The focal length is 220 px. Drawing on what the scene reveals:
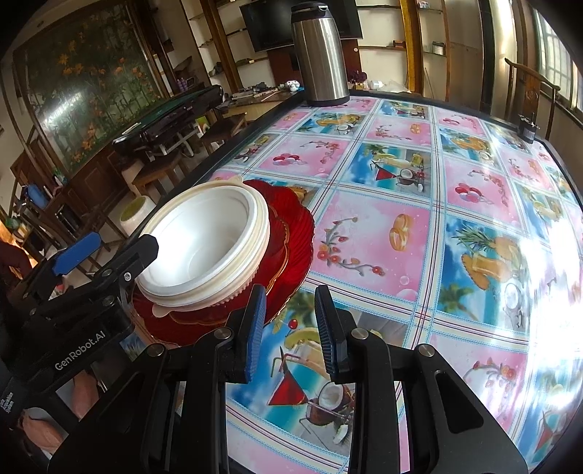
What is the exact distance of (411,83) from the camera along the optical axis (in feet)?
5.118

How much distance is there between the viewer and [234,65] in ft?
7.269

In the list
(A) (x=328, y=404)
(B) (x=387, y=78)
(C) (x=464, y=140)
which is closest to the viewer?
(A) (x=328, y=404)

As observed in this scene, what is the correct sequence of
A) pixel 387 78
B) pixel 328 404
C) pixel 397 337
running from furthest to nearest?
1. pixel 387 78
2. pixel 397 337
3. pixel 328 404

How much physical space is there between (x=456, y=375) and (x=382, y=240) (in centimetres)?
18.6

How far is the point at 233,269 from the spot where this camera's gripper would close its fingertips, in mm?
53

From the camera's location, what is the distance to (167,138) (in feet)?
4.598

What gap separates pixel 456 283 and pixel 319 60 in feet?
1.865

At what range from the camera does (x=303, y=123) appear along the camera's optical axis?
1.515 ft

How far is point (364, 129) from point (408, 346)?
15.52 inches

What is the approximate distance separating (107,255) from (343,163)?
6.806 ft

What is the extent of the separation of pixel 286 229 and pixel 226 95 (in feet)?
10.525

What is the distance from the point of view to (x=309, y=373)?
0.158m

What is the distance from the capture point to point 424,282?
7.21 inches

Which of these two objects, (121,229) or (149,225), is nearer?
(149,225)

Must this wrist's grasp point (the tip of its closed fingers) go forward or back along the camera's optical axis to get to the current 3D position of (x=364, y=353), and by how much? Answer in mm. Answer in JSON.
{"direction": "back", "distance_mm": 62}

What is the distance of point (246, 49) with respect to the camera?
1.996m

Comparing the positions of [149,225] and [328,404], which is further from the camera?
[149,225]

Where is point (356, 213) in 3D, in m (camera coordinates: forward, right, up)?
(0.258, 0.080, 0.030)

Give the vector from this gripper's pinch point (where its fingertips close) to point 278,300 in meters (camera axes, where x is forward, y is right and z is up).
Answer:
(0.032, -0.009, -0.009)

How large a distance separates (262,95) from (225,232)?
262.8 centimetres

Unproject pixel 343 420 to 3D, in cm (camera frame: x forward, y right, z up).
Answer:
(12.6, 4.2, -13.9)

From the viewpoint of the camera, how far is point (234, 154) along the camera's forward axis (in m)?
0.418

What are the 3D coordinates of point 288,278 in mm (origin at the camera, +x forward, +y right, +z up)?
(174, -1, -31)

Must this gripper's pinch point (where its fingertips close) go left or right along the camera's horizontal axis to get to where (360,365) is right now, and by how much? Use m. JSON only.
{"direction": "right", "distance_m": 0.023}

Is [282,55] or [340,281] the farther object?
[282,55]

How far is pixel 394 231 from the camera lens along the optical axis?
228 millimetres
